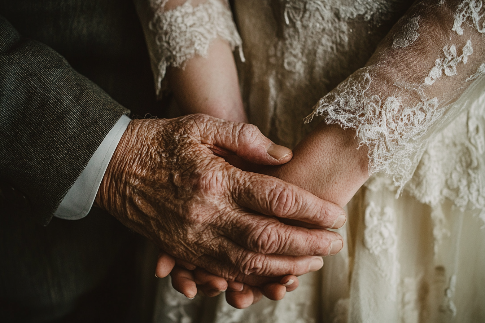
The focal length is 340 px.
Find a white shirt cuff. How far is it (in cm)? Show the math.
Position in the image: (91, 176)
Edges: (66, 218), (126, 116)
Apparent span = sqrt((126 - 66)^2 + (218 - 116)^2) = 118 px
Physical span ≈ 9.0 cm
Depth = focal length * physical span / apparent span = 340 * 9.0 / 118 = 25.9 cm
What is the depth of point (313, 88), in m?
0.280
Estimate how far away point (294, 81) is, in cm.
28.4
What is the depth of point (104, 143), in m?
0.256
